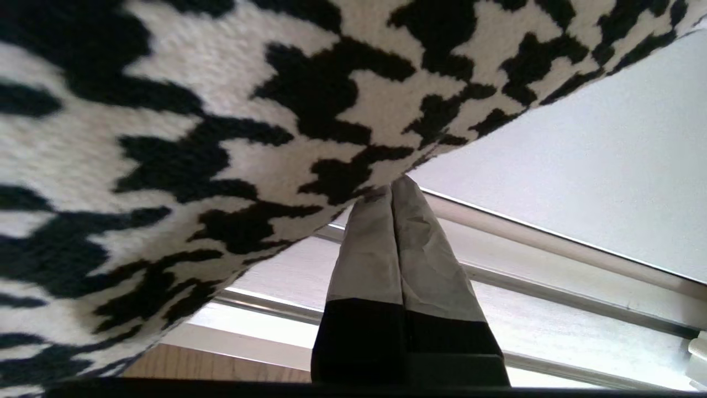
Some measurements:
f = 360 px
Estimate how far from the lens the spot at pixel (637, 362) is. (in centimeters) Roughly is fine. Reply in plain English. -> Relative to the camera, the spot at pixel (637, 362) sits at a depth of 21 cm.
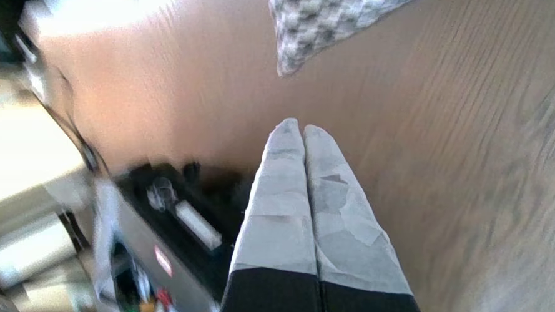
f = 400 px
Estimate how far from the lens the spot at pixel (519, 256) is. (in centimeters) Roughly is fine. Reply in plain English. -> Relative to the camera, the spot at pixel (519, 256) sits at a depth of 43 cm.
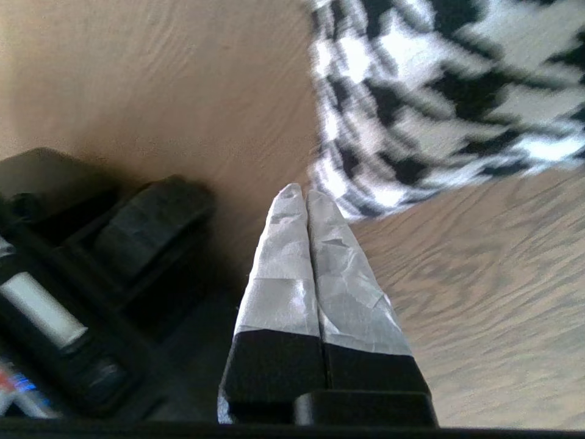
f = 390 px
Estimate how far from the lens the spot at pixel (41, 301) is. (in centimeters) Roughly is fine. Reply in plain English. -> Relative to the camera, the spot at pixel (41, 301) sits at a depth of 28 cm.
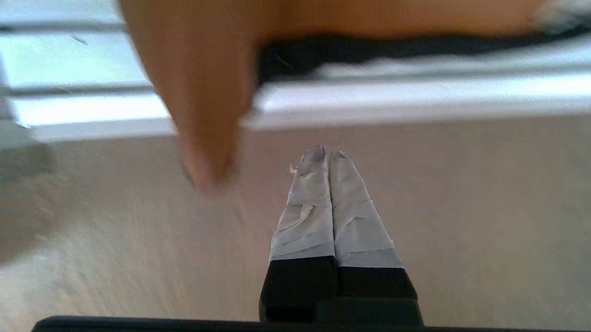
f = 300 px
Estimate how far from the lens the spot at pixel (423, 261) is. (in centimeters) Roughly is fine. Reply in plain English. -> Relative to the camera, the spot at pixel (423, 261) sits at a depth of 33 cm.
